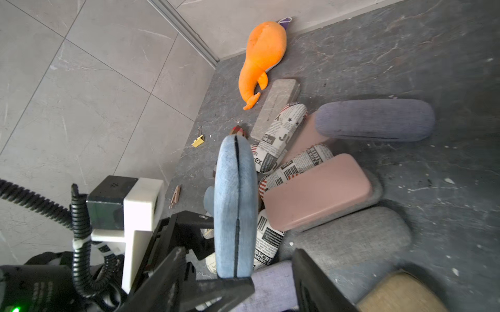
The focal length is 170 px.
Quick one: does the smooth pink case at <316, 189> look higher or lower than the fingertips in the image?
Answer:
higher
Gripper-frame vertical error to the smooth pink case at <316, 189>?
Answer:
3 in down
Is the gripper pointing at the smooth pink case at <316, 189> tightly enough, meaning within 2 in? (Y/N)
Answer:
N
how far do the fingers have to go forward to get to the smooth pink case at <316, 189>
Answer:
7 in
